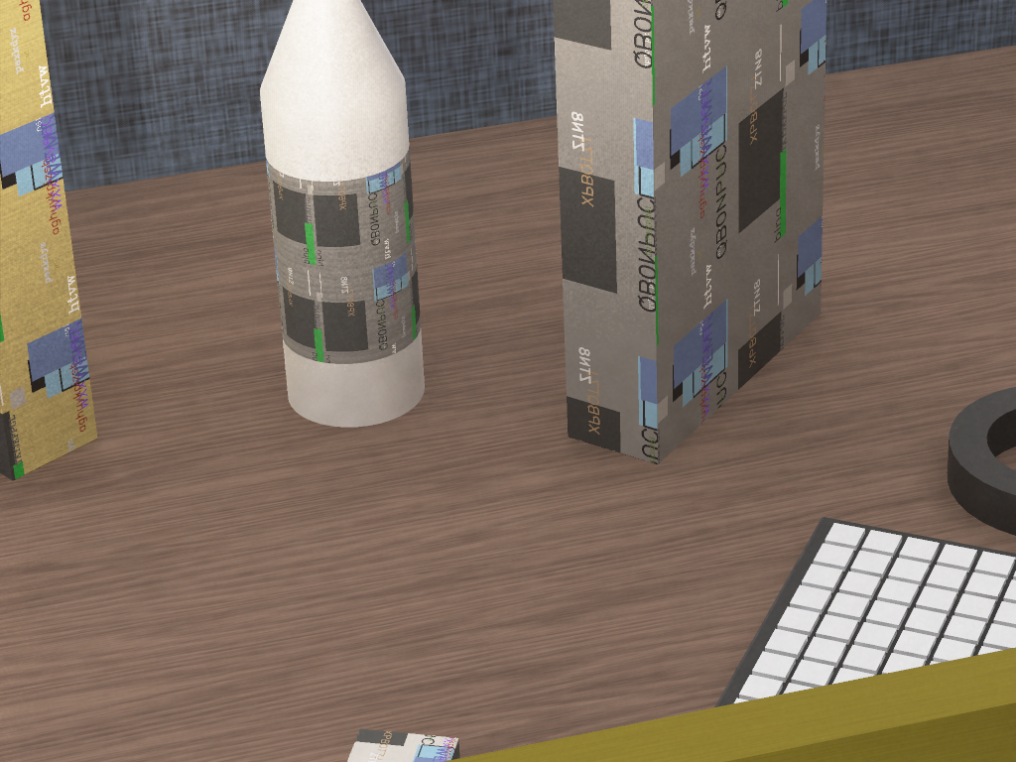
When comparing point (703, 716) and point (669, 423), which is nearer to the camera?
point (703, 716)

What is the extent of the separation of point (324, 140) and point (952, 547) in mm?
379

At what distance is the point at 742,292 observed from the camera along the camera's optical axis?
156.6cm

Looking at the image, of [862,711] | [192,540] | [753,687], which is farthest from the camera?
[192,540]

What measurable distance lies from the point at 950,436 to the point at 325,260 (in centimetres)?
33.8

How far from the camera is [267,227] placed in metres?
1.780

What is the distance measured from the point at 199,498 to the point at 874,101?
600 millimetres

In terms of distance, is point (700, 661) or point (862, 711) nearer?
point (862, 711)

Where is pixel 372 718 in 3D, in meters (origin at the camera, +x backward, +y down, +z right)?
(-1.356, 0.158, -0.063)

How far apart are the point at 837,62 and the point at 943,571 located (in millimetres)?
658

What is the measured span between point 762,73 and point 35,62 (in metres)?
0.376

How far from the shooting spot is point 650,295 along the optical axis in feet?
4.858

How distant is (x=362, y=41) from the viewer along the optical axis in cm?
148.4

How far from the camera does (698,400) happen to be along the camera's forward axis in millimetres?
1554

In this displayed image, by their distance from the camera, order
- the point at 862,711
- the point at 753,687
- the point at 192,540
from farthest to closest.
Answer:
the point at 192,540
the point at 753,687
the point at 862,711

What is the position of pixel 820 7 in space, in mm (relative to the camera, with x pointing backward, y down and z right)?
(-1556, -200, 167)

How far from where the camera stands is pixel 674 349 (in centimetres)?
151.3

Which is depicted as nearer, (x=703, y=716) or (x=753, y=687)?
(x=703, y=716)

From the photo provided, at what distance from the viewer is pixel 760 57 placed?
1511mm

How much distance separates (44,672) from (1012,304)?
0.606 meters

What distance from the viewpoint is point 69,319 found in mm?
1533

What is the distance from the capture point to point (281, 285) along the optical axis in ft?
5.108

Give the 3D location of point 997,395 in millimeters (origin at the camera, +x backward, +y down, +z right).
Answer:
(-1534, 8, 259)
